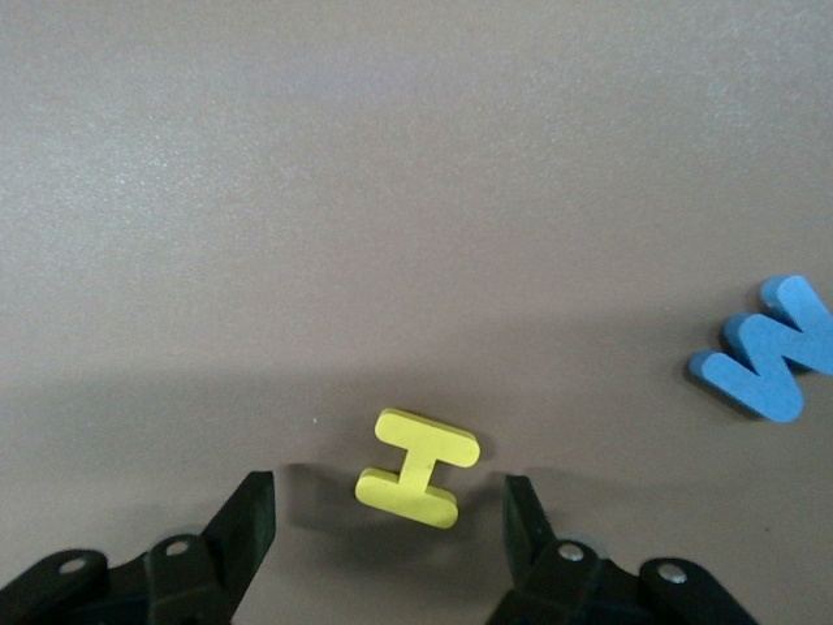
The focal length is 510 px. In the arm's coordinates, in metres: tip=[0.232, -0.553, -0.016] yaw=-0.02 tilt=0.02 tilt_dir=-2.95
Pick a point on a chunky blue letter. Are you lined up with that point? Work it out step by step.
Chunky blue letter: pixel (759, 380)
Spot straight below the gripper: (388, 508)
Offset right in the image ≈ 0.110 m
Offset up in the image ≈ 0.043 m
Image right, in the arm's axes = (cos(yaw), sin(yaw)) = (cos(-0.02), sin(-0.02)) = (1.000, -0.020)
Image up, in the arm's axes = (-sin(yaw), cos(yaw)) = (0.020, 1.000)
Move = offset right × image right + offset up × image up = 0.110 × (1.000, -0.020) + 0.043 × (0.020, 1.000) = (0.111, 0.041) m
New position = tip + move = (0.232, -0.553) + (0.111, 0.041) = (0.343, -0.512) m
Distance to move = √(0.111² + 0.041²) = 0.118 m
Lined up (within 0.02 m)? 0.118 ≥ 0.02, so no
